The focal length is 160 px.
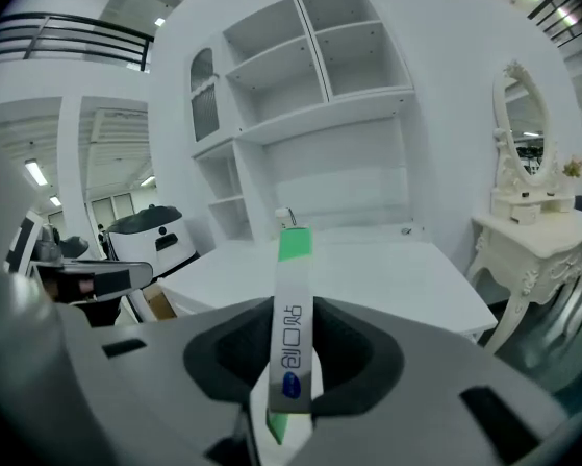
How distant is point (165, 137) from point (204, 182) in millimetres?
1031

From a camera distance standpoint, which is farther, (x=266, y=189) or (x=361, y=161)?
(x=266, y=189)

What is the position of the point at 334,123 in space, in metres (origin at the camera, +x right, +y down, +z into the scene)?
(0.196, -0.491, 0.595)

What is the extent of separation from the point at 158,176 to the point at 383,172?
202.7cm

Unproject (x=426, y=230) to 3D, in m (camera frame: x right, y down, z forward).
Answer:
(0.507, 0.002, 0.479)

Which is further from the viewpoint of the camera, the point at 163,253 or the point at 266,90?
the point at 163,253

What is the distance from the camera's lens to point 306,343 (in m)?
0.09

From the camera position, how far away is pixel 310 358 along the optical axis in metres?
0.08

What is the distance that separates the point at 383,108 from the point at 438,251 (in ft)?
1.82

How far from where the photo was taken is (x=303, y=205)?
0.85 m

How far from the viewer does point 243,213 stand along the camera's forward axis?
3.300 ft

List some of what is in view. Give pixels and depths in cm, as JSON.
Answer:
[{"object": "thin green-and-white packet", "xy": [294, 339], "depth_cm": 8.7}]

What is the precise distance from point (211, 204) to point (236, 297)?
57.5 centimetres

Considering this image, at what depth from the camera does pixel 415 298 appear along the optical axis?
270 millimetres

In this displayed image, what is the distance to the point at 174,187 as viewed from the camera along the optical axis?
1262mm

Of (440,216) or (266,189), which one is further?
(266,189)

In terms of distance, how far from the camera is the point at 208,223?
81.8cm

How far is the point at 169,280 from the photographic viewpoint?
55.4 cm
